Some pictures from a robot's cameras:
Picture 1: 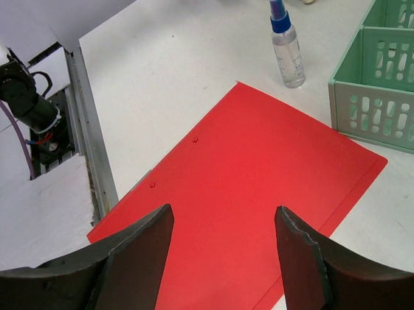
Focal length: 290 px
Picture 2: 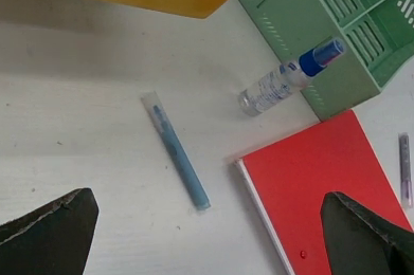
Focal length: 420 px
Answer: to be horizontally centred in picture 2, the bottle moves left.
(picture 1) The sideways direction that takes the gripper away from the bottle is left.
